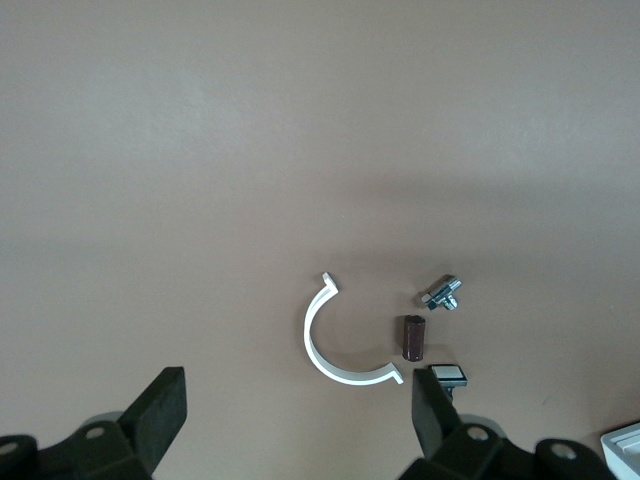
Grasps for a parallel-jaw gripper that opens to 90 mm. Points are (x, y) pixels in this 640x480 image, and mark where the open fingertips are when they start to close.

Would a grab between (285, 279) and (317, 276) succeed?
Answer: No

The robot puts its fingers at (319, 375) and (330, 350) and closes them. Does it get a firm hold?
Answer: Yes

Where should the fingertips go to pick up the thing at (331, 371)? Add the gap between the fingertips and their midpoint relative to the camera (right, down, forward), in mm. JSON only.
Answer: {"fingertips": [[309, 363], [326, 352]], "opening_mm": 32, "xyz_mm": [-8, 169, 577]}

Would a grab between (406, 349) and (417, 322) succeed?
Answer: No

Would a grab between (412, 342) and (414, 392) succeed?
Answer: No

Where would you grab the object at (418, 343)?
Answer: [[396, 335], [427, 336]]

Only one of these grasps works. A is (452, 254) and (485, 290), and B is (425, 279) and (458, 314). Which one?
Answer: B

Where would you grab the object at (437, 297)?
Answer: [[421, 310], [465, 277]]

